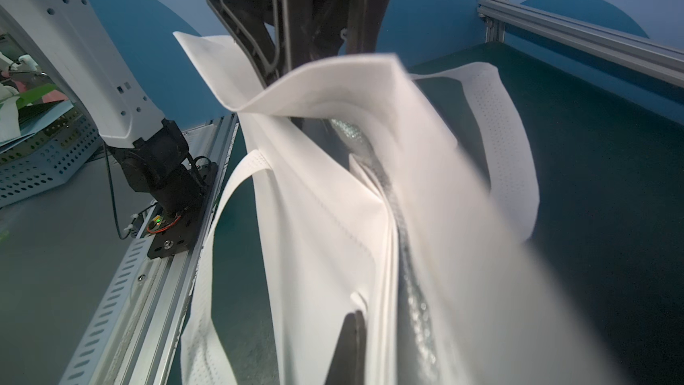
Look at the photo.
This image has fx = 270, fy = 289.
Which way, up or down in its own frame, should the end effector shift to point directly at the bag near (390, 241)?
Up.

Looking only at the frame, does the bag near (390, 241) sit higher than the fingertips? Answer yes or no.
Yes.

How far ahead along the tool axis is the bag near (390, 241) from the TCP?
Around 0.013 meters.

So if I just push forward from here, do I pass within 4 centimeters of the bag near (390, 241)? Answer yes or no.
Yes.

